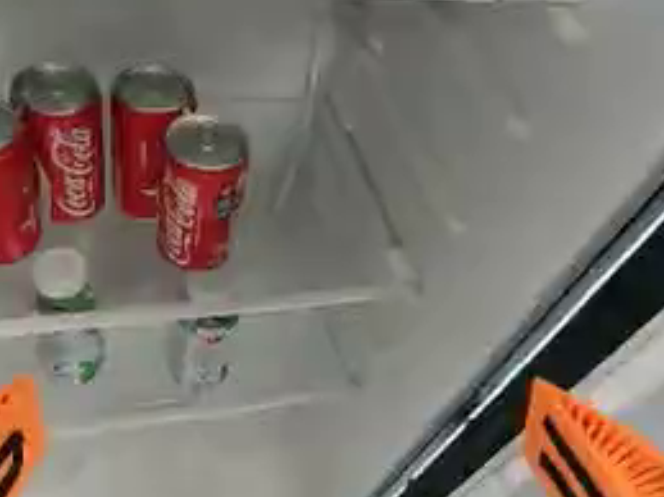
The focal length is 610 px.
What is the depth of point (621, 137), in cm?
28.9
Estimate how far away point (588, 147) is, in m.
0.31
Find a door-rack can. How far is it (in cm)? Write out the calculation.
Location: (152, 93)
Endpoints: (152, 62), (152, 216)
Apparent size = 216 - 62 = 154 px
Real size ≈ 10.9 cm
Depth = focal length · real size / apparent size = 610 · 10.9 / 154 = 43.2 cm
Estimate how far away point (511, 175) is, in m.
0.36
